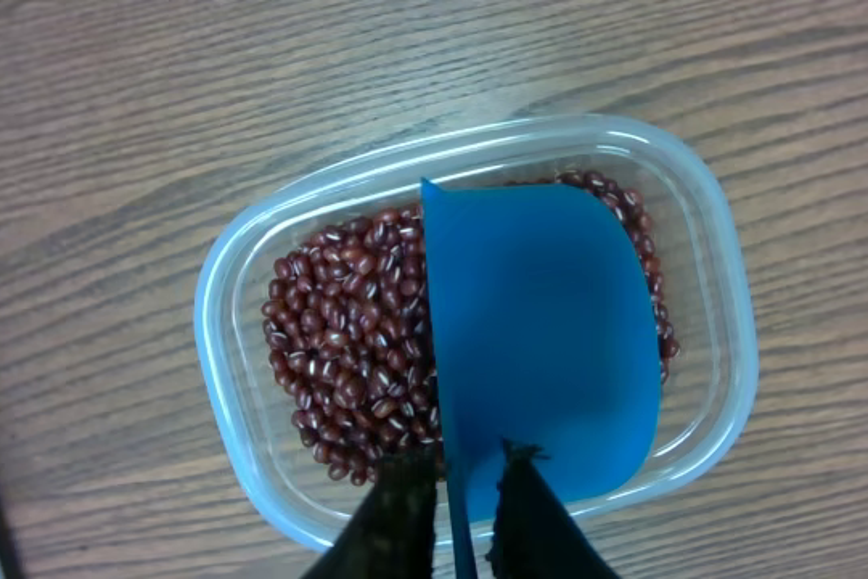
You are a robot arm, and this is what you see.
Measured from the camera, the bowl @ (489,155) is 14.7 cm away.
Measured from the fingertips, the scoop is 3.4 cm away.
The up/down offset of the bowl from the tool axis, in the end effector's frame, is 4.4 cm up.
The left-right offset of the bowl with respect to the end effector is 0.4 cm to the right.
